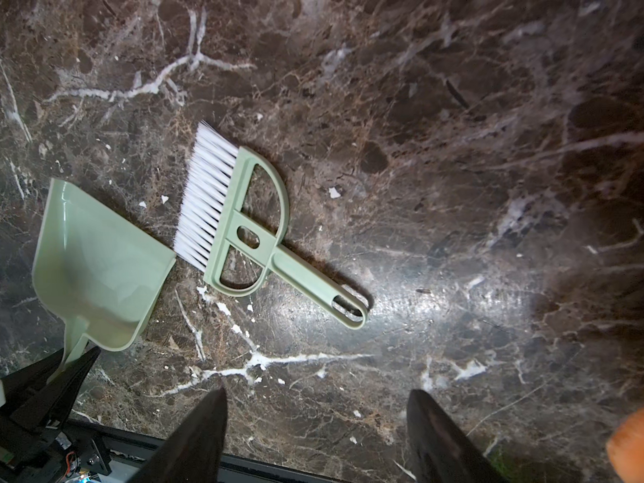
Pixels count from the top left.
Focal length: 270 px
<question>State the lateral offset of the brush at column 214, row 223 with respect to the gripper tips. Report lengths in centimetres. Roughly is fine. Format: JSON Count right as positive.</question>
<answer>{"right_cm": -8}</answer>
<question>Say how far the tool tip is from the pale green dustpan. Report lengths in centimetres. Roughly is fine. Format: JSON</question>
<answer>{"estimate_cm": 28}</answer>
<question>vertical distance from gripper axis to the brush at column 214, row 223 (gripper frame) in centimetres? Roughly is fine. Format: JSON Positive means down.</question>
<answer>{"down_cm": -1}</answer>
<question>What's the along-axis gap between the gripper tips and the brush at column 214, row 223 in centimetres? Roughly is fine. Format: JSON</question>
<answer>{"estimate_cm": 14}</answer>
